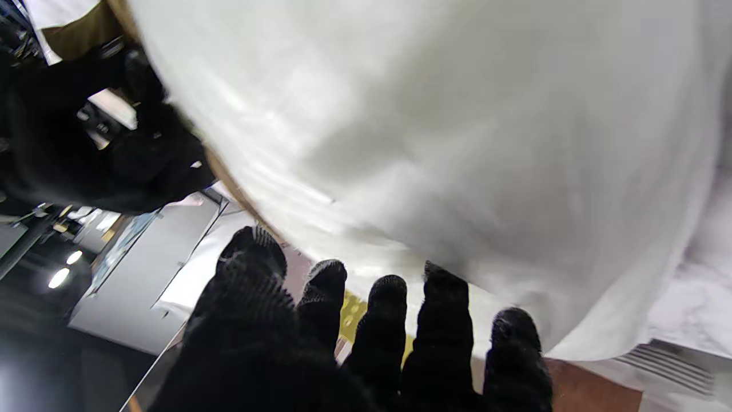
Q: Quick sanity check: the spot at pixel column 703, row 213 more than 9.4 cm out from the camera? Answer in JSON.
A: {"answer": true}
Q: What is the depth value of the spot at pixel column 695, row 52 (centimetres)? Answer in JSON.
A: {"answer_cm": 9.6}
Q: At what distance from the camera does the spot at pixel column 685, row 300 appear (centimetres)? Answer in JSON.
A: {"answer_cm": 27.0}
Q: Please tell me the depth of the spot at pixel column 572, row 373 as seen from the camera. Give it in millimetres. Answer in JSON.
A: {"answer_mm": 425}
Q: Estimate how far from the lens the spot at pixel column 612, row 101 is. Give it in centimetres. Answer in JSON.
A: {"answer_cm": 10.3}
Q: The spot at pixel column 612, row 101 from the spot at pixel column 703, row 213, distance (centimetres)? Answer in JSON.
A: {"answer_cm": 15.7}
